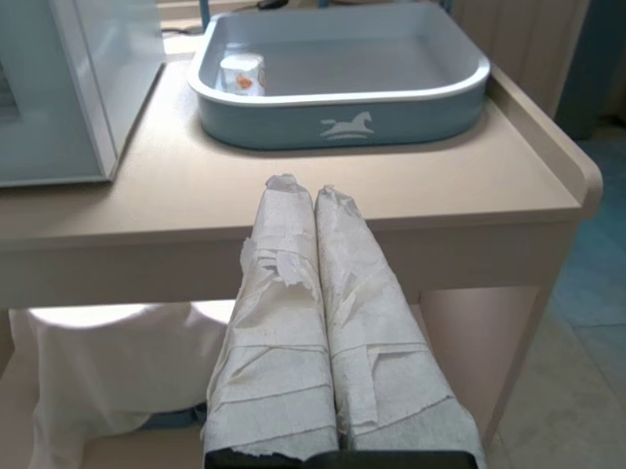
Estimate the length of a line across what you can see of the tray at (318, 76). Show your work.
Real size ≈ 33.0 cm
Opposite edges: (189, 83), (489, 69)
Size in pixels = sqrt((489 - 189)^2 + (83 - 69)^2) = 300 px
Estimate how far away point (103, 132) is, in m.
0.499
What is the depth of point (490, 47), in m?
1.041
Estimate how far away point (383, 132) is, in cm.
54.3
